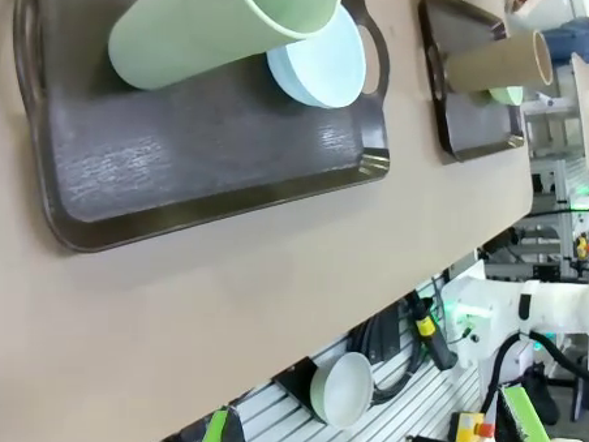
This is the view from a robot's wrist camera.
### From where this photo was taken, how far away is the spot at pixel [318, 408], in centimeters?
62.1 cm.

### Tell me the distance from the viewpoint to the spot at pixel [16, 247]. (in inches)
I'd estimate 10.9 in.

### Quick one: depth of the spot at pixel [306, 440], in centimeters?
Approximately 66.9 cm.

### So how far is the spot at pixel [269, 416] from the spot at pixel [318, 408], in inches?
Straight line: 2.7 in.

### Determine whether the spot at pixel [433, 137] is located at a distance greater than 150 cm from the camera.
No

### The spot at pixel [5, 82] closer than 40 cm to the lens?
Yes

